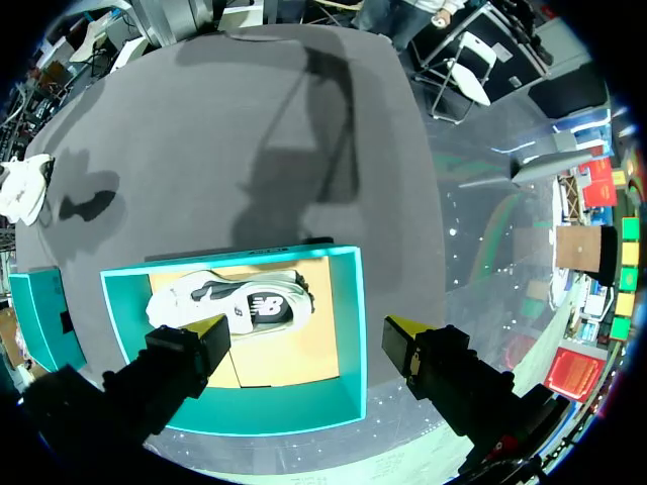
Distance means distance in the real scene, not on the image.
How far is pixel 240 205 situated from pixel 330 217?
0.538 feet

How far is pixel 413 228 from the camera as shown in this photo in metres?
0.424

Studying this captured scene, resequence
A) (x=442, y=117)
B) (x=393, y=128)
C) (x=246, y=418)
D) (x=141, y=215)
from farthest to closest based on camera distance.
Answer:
(x=442, y=117), (x=393, y=128), (x=141, y=215), (x=246, y=418)

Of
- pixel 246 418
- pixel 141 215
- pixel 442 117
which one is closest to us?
pixel 246 418

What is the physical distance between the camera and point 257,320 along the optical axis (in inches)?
12.32

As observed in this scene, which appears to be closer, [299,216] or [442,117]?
[299,216]

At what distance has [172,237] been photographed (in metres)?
0.336

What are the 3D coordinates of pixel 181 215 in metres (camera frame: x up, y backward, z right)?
(0.048, -0.339, -0.249)

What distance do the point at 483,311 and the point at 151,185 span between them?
2.373m

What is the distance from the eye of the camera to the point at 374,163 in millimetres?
406

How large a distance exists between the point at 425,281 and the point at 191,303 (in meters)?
0.459

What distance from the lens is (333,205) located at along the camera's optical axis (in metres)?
0.390

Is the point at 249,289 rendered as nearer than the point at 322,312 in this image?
Yes

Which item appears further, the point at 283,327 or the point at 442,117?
the point at 442,117

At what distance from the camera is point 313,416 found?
278 mm

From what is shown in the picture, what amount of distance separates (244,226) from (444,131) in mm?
1749

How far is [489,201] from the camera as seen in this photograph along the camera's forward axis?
1459mm

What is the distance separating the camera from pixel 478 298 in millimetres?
1459

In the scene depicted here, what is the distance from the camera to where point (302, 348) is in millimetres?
379

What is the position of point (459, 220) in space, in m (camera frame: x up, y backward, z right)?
(0.160, -1.376, 1.103)

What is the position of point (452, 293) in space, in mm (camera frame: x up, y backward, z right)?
(-403, -1383, 1057)

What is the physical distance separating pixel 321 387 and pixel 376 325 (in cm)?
17.3

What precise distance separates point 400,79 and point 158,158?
0.617 meters
